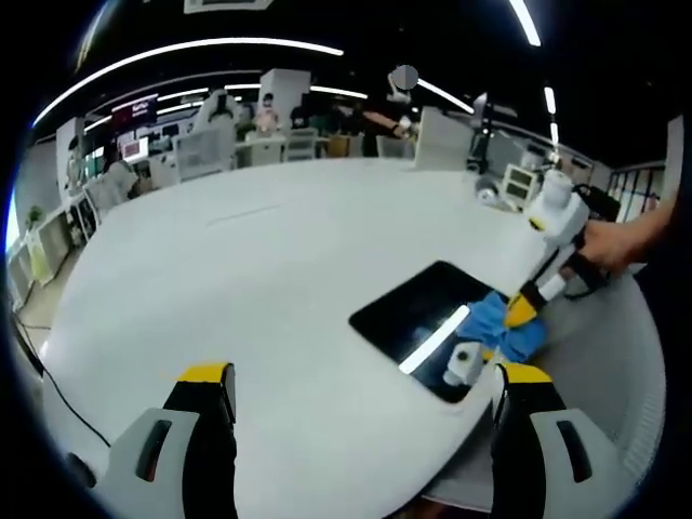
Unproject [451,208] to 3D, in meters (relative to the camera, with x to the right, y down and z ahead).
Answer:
(0.308, -0.182, 0.696)

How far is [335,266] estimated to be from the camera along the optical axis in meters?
0.360

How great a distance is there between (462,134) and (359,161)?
32.47 inches

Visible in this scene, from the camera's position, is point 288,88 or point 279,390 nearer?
point 279,390

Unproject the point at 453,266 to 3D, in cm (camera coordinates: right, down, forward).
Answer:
(17.1, 0.5, 38.4)

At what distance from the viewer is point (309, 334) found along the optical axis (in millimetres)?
244

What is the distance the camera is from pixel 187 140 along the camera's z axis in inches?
51.48

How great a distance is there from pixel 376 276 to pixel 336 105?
4.782 meters

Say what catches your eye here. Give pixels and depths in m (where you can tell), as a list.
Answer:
- dark rectangular mirror (416, 319)
- white table (261, 281): 0.311 m
- blue cloth (504, 330): 0.236 m

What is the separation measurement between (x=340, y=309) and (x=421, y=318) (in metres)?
0.103

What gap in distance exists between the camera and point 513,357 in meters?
0.214

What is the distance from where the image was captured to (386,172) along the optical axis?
1.069 meters

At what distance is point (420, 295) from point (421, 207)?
41.8 cm

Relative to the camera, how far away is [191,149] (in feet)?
4.541

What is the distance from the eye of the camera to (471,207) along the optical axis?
2.462 ft

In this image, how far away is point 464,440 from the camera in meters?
0.147

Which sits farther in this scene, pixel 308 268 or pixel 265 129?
pixel 265 129
